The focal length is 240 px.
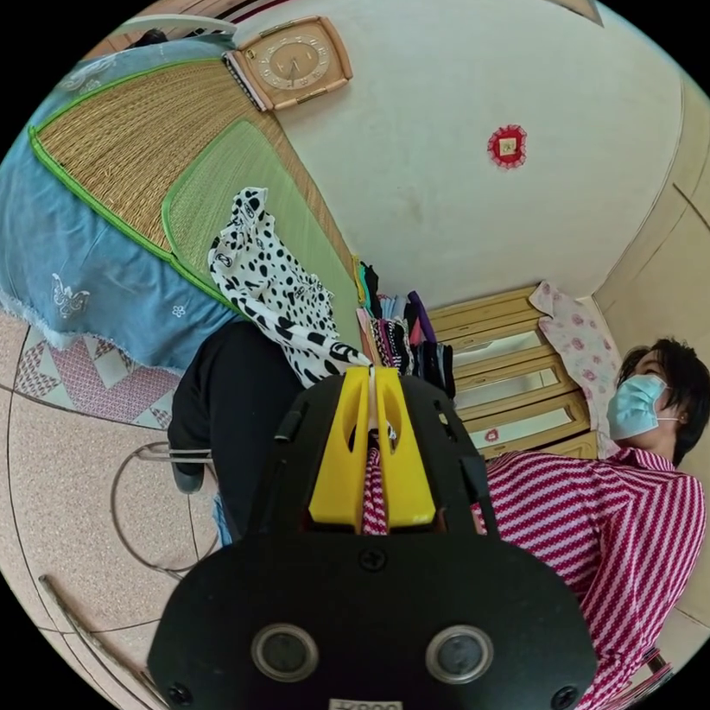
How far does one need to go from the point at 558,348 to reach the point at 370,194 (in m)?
2.32

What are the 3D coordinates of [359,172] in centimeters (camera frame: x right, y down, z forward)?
(0.9, -118.3, 132.2)

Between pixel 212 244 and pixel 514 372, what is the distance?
8.841 feet

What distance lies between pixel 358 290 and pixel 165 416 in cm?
151.8

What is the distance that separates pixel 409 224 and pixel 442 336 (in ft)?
4.39

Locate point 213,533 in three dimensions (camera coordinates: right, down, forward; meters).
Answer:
(-0.666, 0.786, 0.802)

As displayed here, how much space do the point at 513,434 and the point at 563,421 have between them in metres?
0.58

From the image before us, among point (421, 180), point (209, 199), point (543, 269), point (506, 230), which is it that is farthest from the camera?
point (543, 269)

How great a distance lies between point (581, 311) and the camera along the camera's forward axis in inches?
80.29

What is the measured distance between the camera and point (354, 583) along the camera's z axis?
0.128 feet

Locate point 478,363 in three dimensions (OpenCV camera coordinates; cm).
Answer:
(134.5, 7.1, 241.1)

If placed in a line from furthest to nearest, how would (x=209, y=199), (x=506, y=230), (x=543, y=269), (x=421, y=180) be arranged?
(x=543, y=269), (x=506, y=230), (x=421, y=180), (x=209, y=199)

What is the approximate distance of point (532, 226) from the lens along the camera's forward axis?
1669 mm

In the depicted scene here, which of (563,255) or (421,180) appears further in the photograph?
(563,255)

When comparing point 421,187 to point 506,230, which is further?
point 506,230

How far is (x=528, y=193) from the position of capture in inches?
54.00

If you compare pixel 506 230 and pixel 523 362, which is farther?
pixel 523 362

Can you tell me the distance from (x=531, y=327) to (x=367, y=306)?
1928 mm

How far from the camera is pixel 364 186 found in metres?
1.42

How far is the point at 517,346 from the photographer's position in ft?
7.57

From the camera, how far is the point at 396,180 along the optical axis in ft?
4.54

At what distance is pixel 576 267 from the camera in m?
2.09

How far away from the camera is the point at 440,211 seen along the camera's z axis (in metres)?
1.62
